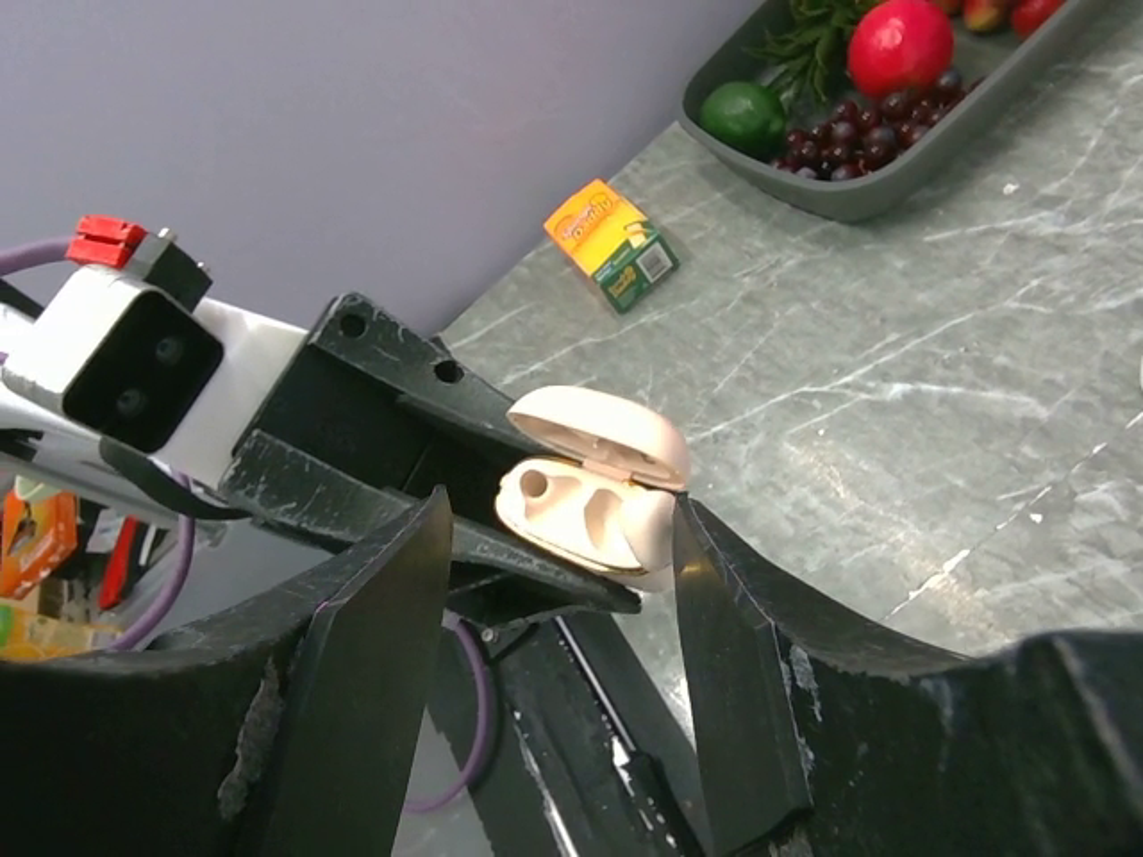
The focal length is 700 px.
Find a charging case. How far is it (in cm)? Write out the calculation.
Position in the image: (593, 504)
Endpoints: (579, 565), (605, 396)
Apparent size = √((605 − 579)² + (565 − 396)²) = 171 px
Physical size ≈ 4.4 cm
Depth = focal length × physical size / apparent size = 700 × 4.4 / 171 = 18.0 cm
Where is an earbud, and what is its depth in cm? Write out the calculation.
Position in the image: (649, 513)
Endpoints: (647, 490), (647, 570)
Apparent size = 570 − 490 = 80 px
Physical size ≈ 1.9 cm
Depth = focal length × physical size / apparent size = 700 × 1.9 / 80 = 16.6 cm
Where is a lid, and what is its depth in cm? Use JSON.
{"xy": [584, 424], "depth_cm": 17.2}
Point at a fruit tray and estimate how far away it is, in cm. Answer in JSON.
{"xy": [990, 84], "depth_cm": 49.0}
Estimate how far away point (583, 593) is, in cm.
18.5
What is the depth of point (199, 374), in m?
0.21
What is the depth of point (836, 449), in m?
0.50
